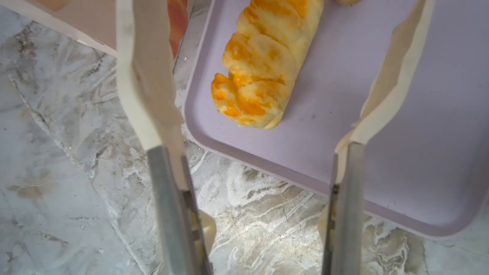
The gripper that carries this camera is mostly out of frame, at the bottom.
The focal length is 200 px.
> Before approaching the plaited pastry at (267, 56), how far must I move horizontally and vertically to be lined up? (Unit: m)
0.002 m to the left; 0.080 m up
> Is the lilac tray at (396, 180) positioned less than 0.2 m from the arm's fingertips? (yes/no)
yes
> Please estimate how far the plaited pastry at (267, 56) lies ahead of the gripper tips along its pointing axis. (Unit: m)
0.096 m
